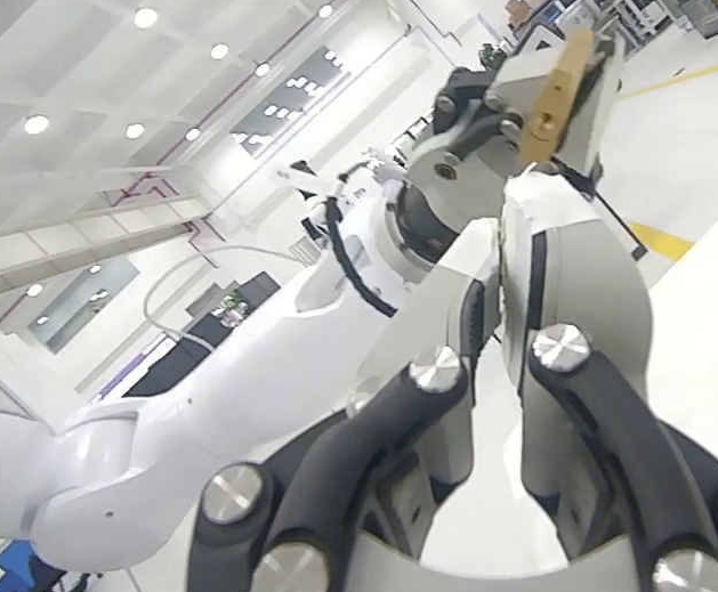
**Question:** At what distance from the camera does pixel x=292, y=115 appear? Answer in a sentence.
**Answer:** Pixel x=292, y=115 lies at roughly 20.5 feet from the camera.

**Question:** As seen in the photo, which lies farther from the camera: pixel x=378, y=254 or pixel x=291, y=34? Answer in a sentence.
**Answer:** In this photo, of pixel x=378, y=254 and pixel x=291, y=34, the more distant one is pixel x=291, y=34.

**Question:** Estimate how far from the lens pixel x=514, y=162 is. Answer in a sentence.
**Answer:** The estimated depth of pixel x=514, y=162 from the camera is 0.7 feet.

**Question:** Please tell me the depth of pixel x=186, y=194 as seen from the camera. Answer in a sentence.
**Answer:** The distance between the lens and pixel x=186, y=194 is 21.7 feet.

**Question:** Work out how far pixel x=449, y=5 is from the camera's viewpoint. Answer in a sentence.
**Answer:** Looking through the camera, pixel x=449, y=5 is about 18.0 feet away.

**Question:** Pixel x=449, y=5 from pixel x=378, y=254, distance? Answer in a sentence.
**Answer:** distance from pixel x=449, y=5 to pixel x=378, y=254 is roughly 20.2 feet

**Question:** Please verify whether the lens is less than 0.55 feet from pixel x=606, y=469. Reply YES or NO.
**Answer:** YES

